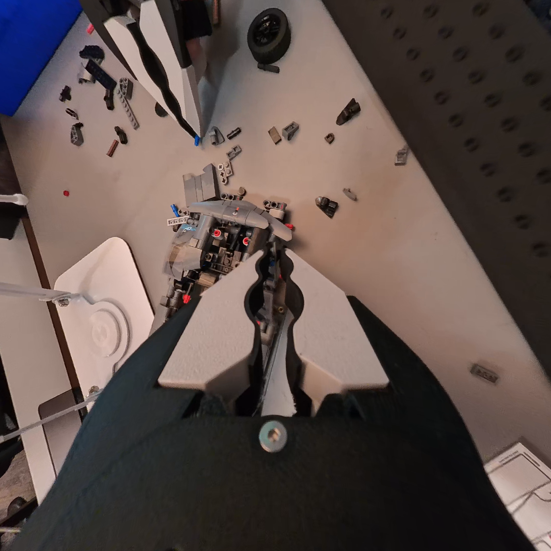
Question: how far away is the spot at pixel <58, 207> from the camera in this shot
Measure in cm.
Answer: 35.4

Question: Could you tell me how far apart the spot at pixel <252, 283> and the spot at pixel <528, 96> really are, in cm?
Answer: 23.0

Question: Checking: how far is the spot at pixel <465, 201> from the spot at pixel <448, 124>, in cm?
Answer: 5.9

Question: What's the camera-distance offset of the spot at pixel <448, 124> beyond the spot at pixel <252, 283>, in cm?
Answer: 7.2

